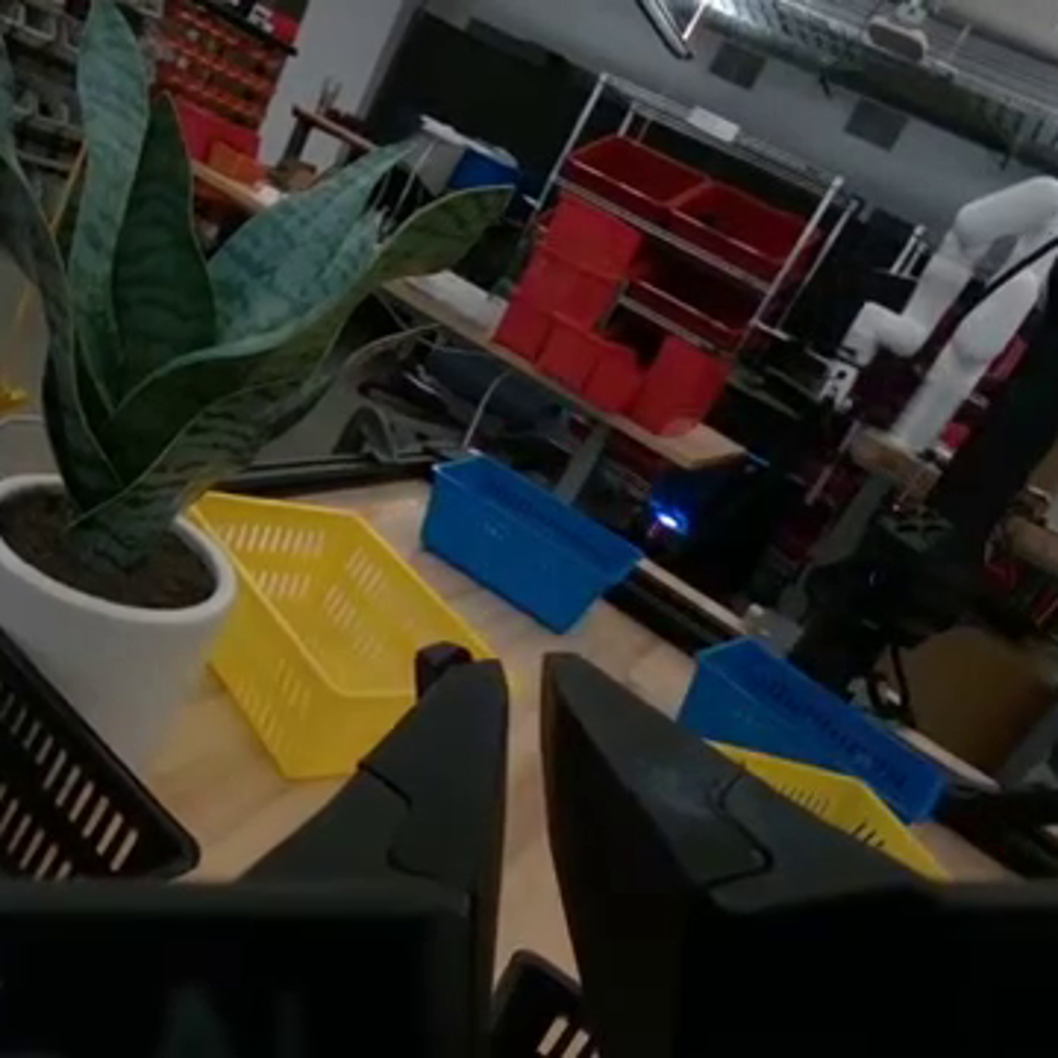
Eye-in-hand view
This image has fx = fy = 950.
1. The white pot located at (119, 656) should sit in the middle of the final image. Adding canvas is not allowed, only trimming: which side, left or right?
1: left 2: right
2
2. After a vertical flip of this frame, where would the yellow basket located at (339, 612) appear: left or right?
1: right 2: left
2
